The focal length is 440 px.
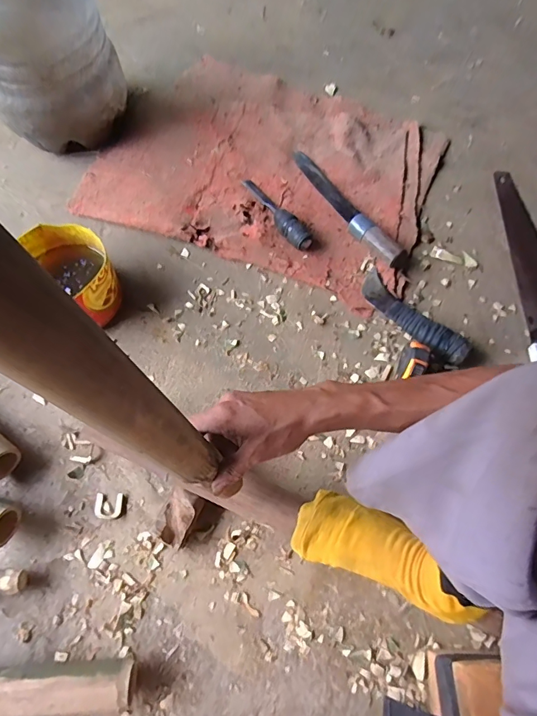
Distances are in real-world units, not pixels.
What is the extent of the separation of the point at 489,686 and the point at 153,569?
1.264 ft

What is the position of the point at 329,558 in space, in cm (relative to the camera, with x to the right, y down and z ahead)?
(6.8, 22.3, 49.1)

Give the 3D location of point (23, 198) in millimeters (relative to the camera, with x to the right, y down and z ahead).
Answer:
(-435, -282, 782)

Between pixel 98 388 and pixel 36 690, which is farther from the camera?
pixel 36 690

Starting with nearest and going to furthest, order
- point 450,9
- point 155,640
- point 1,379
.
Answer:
point 155,640
point 1,379
point 450,9

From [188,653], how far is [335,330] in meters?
0.475

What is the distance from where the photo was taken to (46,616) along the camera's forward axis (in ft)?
1.754

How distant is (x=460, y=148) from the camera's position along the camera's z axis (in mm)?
835

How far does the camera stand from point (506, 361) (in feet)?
2.188

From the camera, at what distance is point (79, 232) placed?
0.668 m

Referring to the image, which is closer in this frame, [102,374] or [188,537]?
[102,374]

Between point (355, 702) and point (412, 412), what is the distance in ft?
1.259

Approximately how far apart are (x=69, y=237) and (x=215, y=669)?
2.052 ft

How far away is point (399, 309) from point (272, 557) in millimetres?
409

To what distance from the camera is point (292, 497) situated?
0.551 m

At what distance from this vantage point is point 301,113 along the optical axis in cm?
86.7

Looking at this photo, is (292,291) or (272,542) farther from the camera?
(292,291)

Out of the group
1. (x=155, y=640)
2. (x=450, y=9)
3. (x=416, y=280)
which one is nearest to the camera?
(x=155, y=640)

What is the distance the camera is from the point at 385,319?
69.7 cm

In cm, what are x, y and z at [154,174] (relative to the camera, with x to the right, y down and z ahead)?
(-20.8, -33.5, 80.6)

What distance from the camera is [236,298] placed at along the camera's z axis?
720 mm

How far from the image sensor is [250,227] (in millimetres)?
755

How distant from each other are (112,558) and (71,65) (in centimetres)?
74.7
